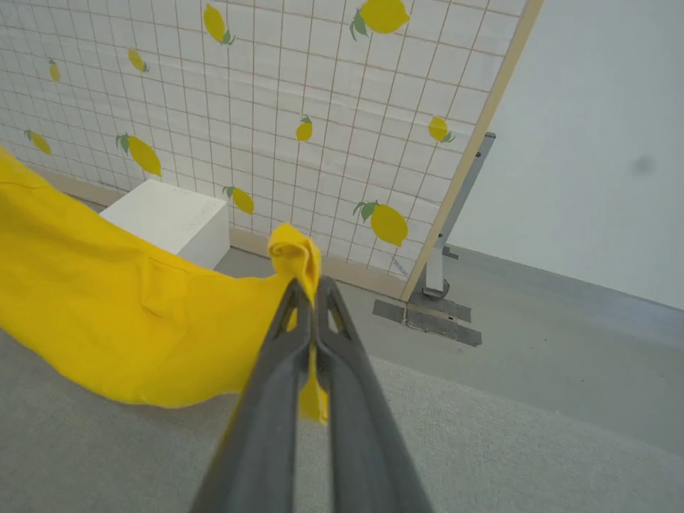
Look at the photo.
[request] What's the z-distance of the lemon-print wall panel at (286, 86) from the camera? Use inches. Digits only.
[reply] 24.3
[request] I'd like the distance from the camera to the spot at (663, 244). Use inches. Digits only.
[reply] 33.0
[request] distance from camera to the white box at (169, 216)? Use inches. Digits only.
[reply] 29.1
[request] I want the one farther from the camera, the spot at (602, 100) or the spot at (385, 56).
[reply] spot at (602, 100)
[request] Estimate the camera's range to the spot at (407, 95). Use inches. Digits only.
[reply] 23.1
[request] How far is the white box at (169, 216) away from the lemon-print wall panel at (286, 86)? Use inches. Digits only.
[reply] 14.7
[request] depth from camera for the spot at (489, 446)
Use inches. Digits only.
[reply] 10.9
